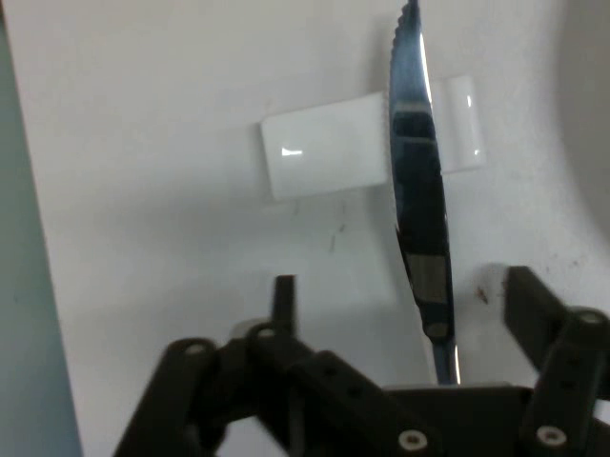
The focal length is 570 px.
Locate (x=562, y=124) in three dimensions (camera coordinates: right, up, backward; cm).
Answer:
(8.7, 3.5, -19.7)

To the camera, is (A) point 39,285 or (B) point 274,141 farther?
(A) point 39,285

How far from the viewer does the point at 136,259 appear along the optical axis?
0.758 feet

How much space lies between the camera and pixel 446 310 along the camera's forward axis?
20.3 cm

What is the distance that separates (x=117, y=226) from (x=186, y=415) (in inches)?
5.41

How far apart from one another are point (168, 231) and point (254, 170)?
0.043 m

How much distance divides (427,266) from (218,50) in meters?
0.111

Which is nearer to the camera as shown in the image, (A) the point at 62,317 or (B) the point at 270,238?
(B) the point at 270,238

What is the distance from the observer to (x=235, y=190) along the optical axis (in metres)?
0.221

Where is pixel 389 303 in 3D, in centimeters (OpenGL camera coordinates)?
(3.1, -2.8, -21.3)

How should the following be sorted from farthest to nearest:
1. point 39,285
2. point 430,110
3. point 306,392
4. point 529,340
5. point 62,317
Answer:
point 39,285
point 62,317
point 430,110
point 529,340
point 306,392

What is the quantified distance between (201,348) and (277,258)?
86 mm

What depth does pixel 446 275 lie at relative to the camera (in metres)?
0.202

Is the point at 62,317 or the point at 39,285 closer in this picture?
the point at 62,317

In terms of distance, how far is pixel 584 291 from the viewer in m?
0.200

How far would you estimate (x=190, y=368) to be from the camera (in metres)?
0.127

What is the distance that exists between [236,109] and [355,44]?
1.96 inches

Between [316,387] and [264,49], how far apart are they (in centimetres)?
14.3

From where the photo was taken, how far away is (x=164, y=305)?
9.08 inches

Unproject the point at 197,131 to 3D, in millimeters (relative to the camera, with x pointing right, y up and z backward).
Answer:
(-41, 37, -222)

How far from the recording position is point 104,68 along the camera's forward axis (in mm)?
227

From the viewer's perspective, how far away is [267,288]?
0.222m

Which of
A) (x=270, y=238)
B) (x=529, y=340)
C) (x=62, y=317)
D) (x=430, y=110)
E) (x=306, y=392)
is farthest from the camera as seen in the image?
(x=62, y=317)
